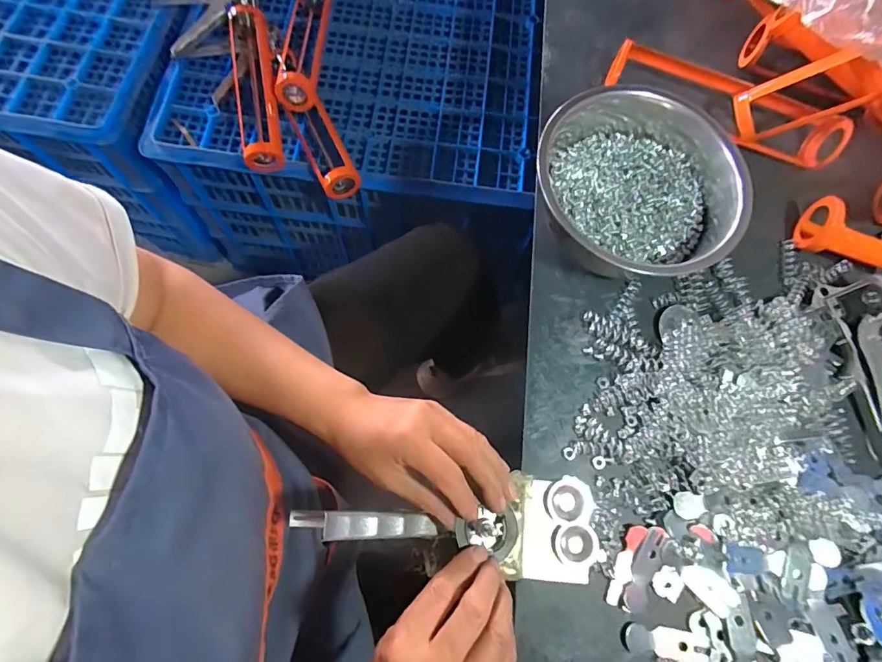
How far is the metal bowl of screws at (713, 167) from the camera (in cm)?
42.6
